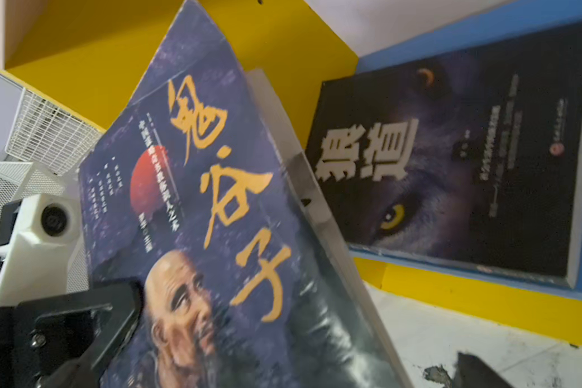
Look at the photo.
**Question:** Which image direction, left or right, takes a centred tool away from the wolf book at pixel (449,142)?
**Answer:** left

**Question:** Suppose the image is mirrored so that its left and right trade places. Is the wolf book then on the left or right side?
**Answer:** left

